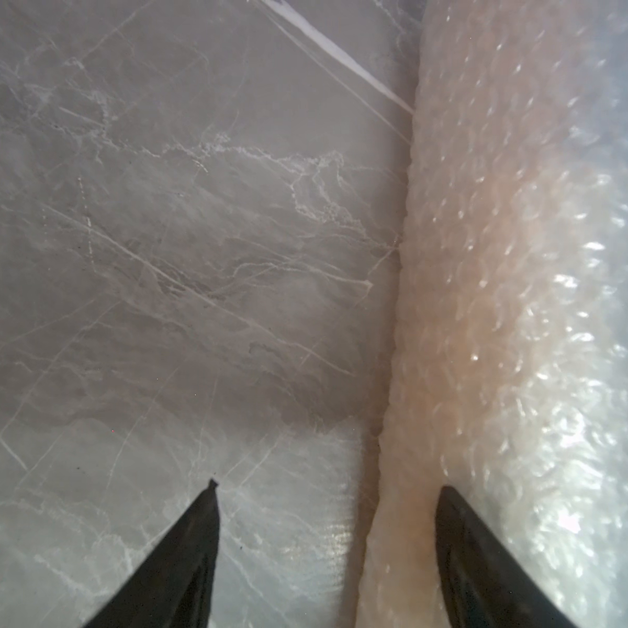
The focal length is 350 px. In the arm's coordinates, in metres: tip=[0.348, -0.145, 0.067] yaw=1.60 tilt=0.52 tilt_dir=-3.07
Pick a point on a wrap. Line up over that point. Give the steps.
Wrap: at (546, 273)
Going straight down, the gripper lands at: (337, 445)
Offset right in the image ≈ 0.057 m
Offset up in the image ≈ 0.058 m
Image right, in the arm's axes = (cos(yaw), sin(yaw)) = (cos(1.60), sin(1.60)) = (-0.029, 1.000)
Image up, in the arm's axes = (-sin(yaw), cos(yaw)) = (-1.000, -0.029)
Move = offset right × image right + offset up × image up = 0.057 × (-0.029, 1.000) + 0.058 × (-1.000, -0.029) = (-0.060, 0.055) m
New position = tip + move = (0.348, -0.145) + (-0.060, 0.055) = (0.288, -0.090) m
Length of the move = √((-0.060)² + 0.055²) = 0.081 m
Lined up before the move (within 0.02 m)? 0.081 ≥ 0.02, so no
